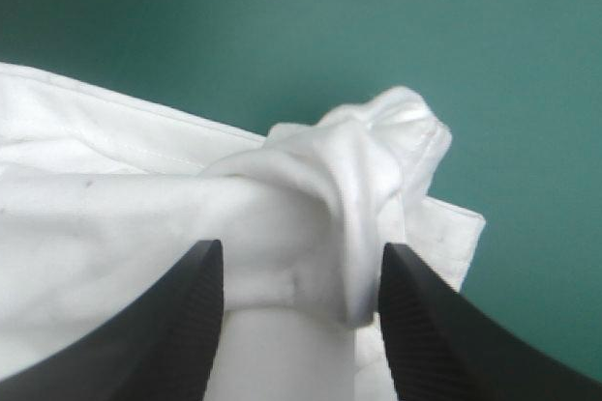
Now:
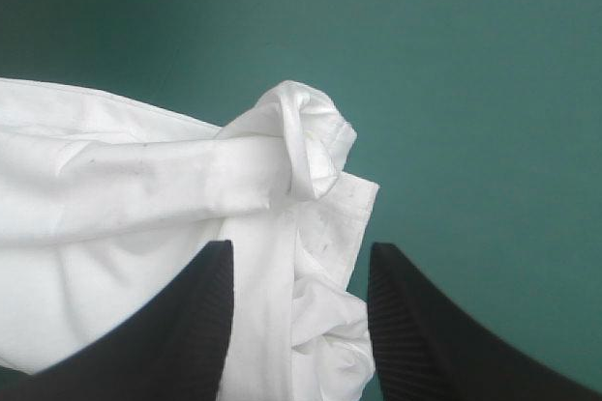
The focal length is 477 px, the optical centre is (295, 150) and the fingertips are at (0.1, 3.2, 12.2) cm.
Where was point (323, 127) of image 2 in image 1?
[405, 142]
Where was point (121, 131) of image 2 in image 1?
[68, 136]
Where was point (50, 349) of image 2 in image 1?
out of view
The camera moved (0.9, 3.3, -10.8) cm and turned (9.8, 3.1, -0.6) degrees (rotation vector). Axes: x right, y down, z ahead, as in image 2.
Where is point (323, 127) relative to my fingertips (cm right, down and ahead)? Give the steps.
Match in image 1: (405, 142)
Lens distortion: small
Without the rotation = (405, 142) rotated by (-9.8, -3.1, 0.6) degrees = (379, 225)
Shift in y = 225 − 127 = 98 px
Pixels from centre = 225 − 150 = 75 px
Depth = (focal length × move down − pixels from centre × move ahead) ÷ shift = (477 × 3.3 − 75 × (-10.8)) ÷ 98 = (1574.1 − (-810)) ÷ 98 = 2384.1 ÷ 98 = 24.3 cm
Right of the camera = (x − centre x) × depth ÷ focal length = (323 − 295) × 24.3 ÷ 477 = 1.4 cm
Down from the camera = (y − centre y) × depth ÷ focal length = (127 − 150) × 24.3 ÷ 477 = -1.2 cm
Offset = (right, down, depth) − fingertips = (1.4, -1.2, 24.3) − (0.1, 3.2, 12.2) = (1.3, -4.4, 12.1) cm
If I closed now, would that point be between the fingertips? no
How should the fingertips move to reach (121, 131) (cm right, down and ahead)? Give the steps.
Match in image 1: (68, 136)
Lens distortion: small
Without the rotation = (68, 136) rotated by (-9.8, -3.1, 0.6) degrees = (33, 216)
Shift in x = 33 − 121 = -88 px
Pixels from centre = 33 − 295 = -262 px
Depth = (focal length × move right − pixels from centre × move ahead) ÷ shift = (477 × 0.9 − (-262) × (-10.8)) ÷ (-88) = (429.3 − 2829.6) ÷ (-88) = -2400.3 ÷ (-88) = 27.3 cm
Right of the camera = (x − centre x) × depth ÷ focal length = (121 − 295) × 27.3 ÷ 477 = -10.0 cm
Down from the camera = (y − centre y) × depth ÷ focal length = (131 − 150) × 27.3 ÷ 477 = -1.1 cm
Offset = (right, down, depth) − fingertips = (-10.0, -1.1, 27.3) − (0.1, 3.2, 12.2) = (-10.1, -4.3, 15.1) cm
If I closed now, would that point be between the fingertips? no
